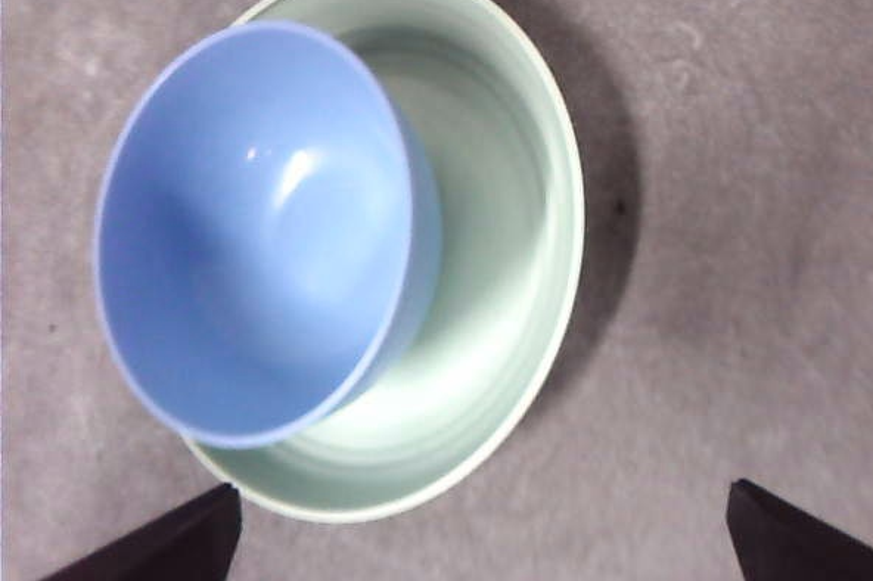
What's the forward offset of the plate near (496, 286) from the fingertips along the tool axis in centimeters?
Roughly 12.6 cm ahead of the tips.
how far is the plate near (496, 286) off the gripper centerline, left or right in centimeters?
It comes to 0.4 cm right.
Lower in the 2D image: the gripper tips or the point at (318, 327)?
The gripper tips are lower in the 2D image.
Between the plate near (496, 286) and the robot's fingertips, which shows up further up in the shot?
In the shot, the plate near (496, 286) appears further up.
